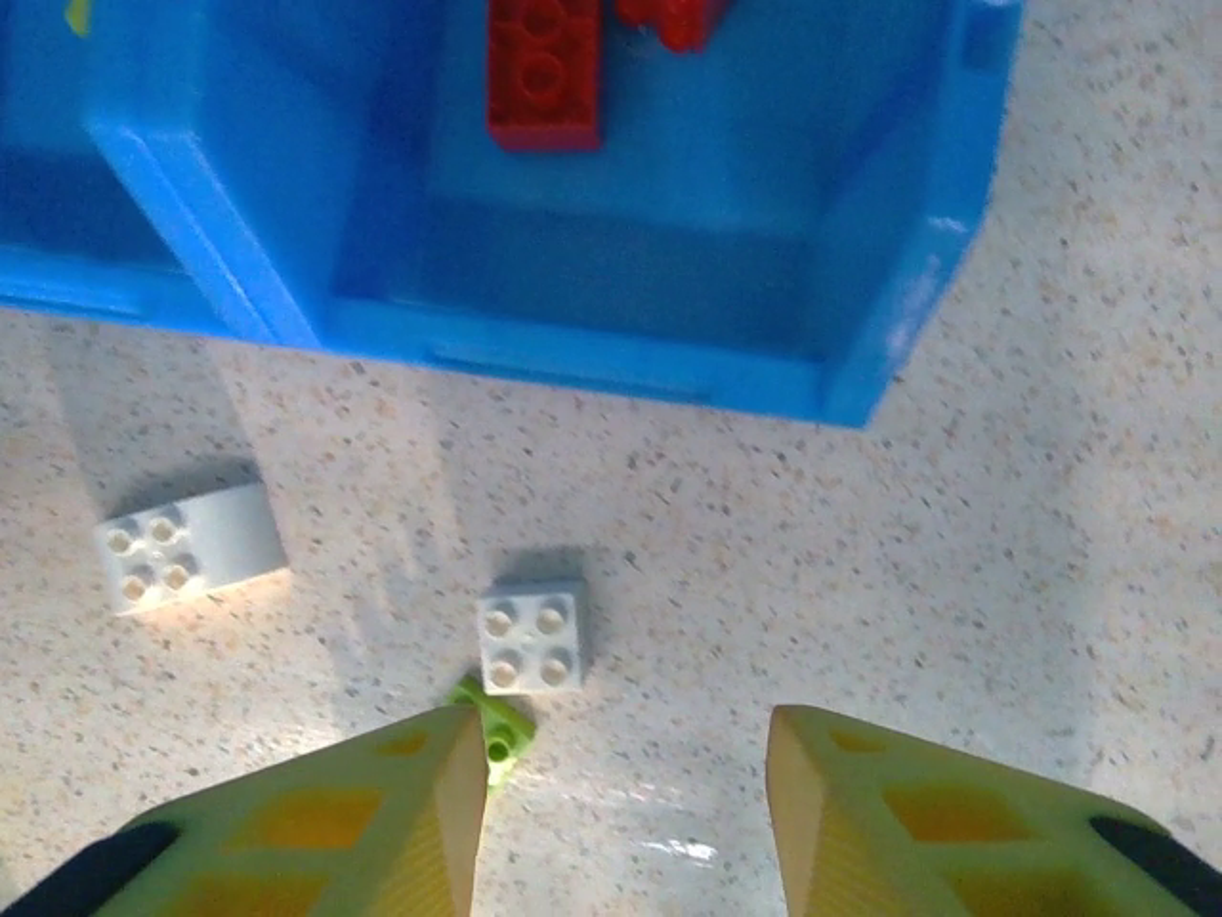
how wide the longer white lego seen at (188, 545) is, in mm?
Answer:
approx. 32mm
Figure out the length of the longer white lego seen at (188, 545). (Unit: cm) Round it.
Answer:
approx. 6cm
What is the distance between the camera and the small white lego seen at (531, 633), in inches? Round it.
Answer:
approx. 9in
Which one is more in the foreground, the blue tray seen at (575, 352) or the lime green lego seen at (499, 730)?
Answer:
the blue tray
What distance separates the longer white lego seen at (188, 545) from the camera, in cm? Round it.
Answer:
approx. 24cm
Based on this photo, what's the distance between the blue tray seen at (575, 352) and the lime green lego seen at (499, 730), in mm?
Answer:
approx. 133mm
